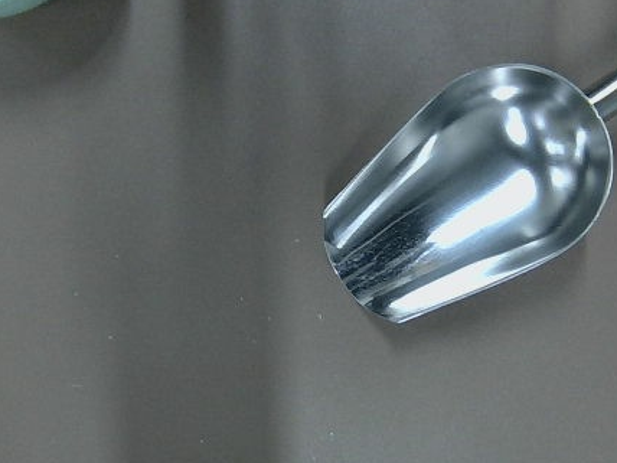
Query: Say the depth of the point at (x=137, y=365).
[A] 148.0 centimeters [B] 36.1 centimeters [C] 73.1 centimeters [D] 299.6 centimeters
Result: [B]
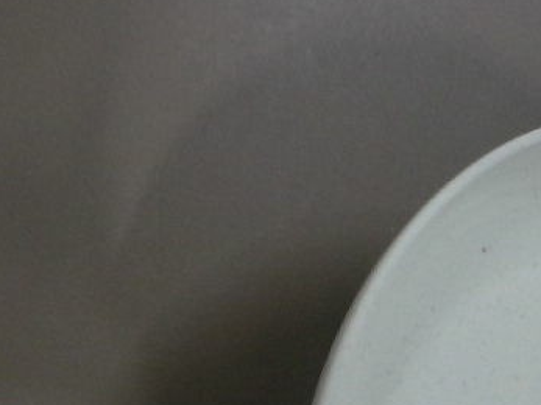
Query: Say the depth of the point at (x=36, y=223).
[A] 27.1 centimeters [B] 18.6 centimeters
Result: [B]
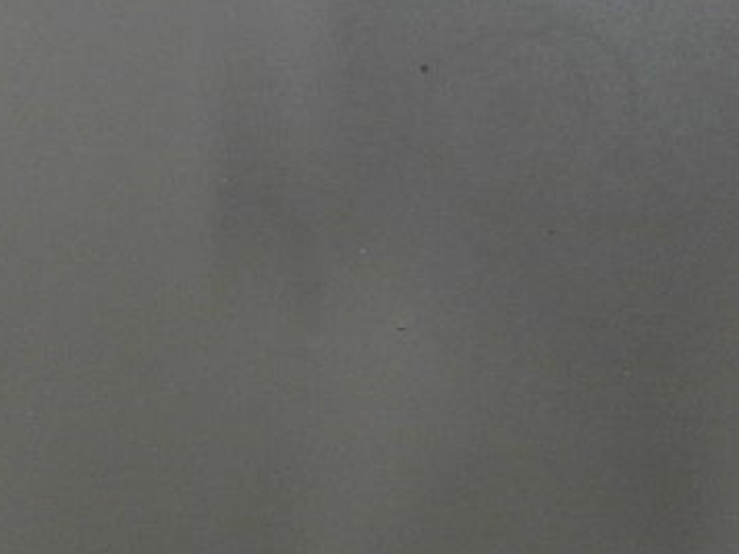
Query: Say the depth of the point at (x=405, y=322).
[A] 58.7 centimeters [B] 19.7 centimeters [C] 101.5 centimeters [D] 34.0 centimeters
Result: [D]
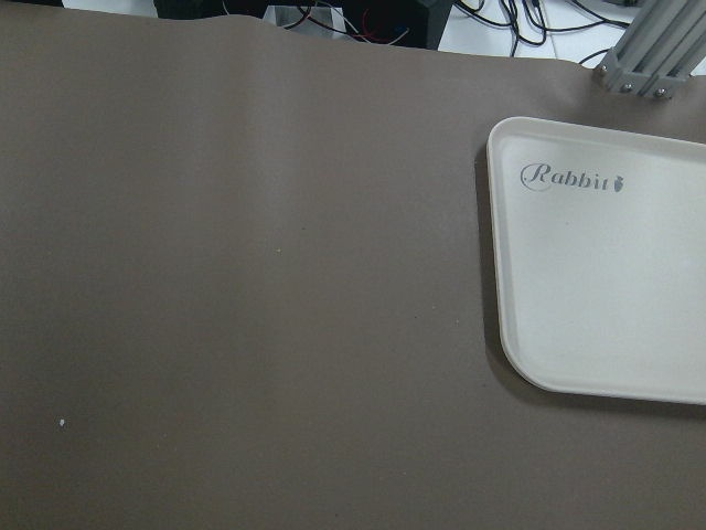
Query: Say the depth of the point at (x=124, y=342).
[A] 30.1 centimeters [B] 53.1 centimeters
Result: [A]
